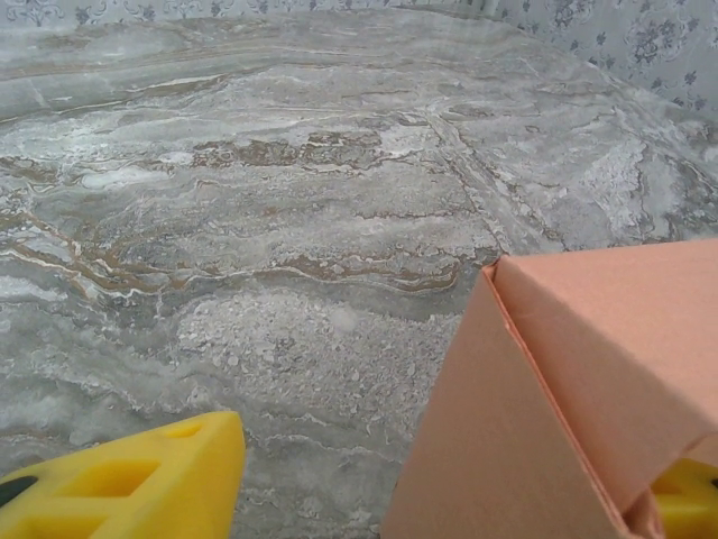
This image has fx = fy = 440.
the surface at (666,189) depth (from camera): 12.8 inches.
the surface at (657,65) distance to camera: 20.2 inches.
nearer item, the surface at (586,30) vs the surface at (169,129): The surface at (169,129).
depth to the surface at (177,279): 7.2 inches.
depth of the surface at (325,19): 17.4 inches.
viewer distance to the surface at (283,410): 6.0 inches.
